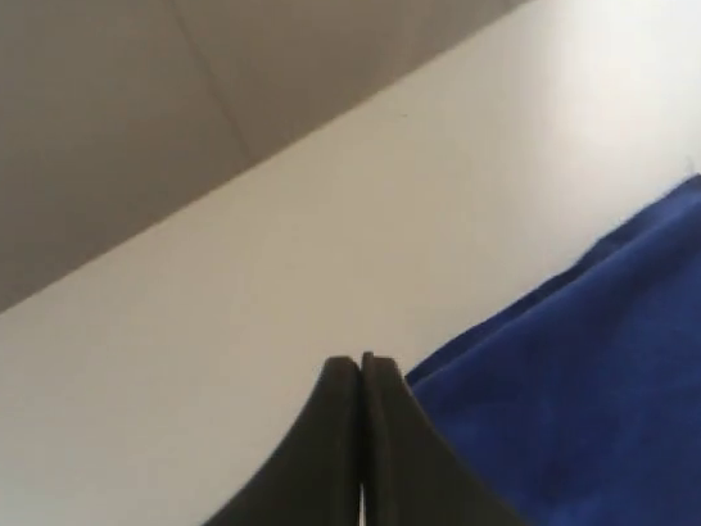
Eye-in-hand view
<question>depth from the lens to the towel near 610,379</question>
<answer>~401 millimeters</answer>
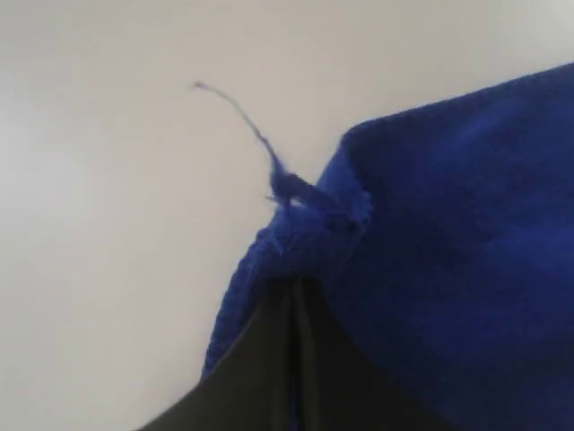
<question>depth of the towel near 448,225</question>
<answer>~140 millimeters</answer>
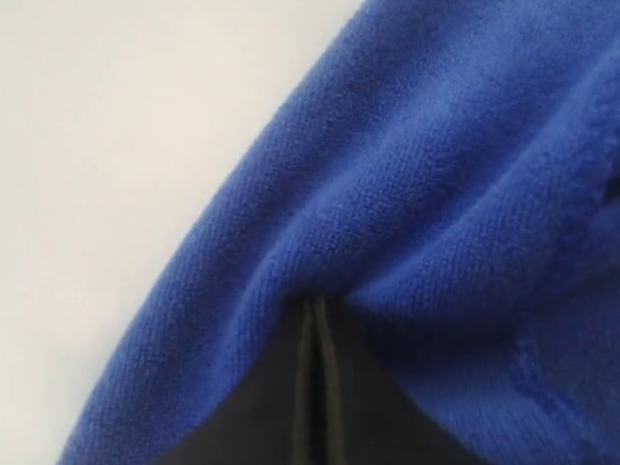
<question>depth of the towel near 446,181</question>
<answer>~111 millimeters</answer>
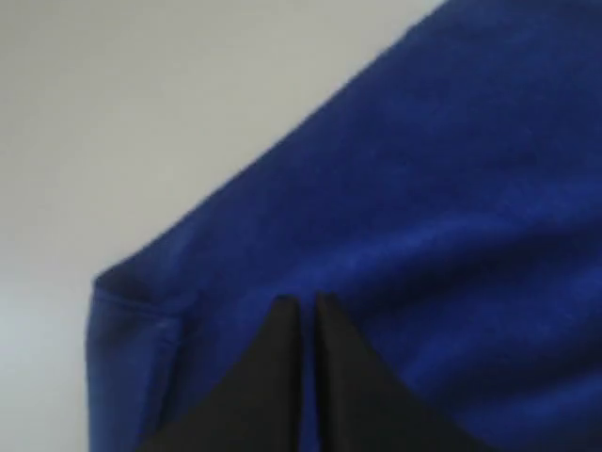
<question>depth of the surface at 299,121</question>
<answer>~223 millimeters</answer>
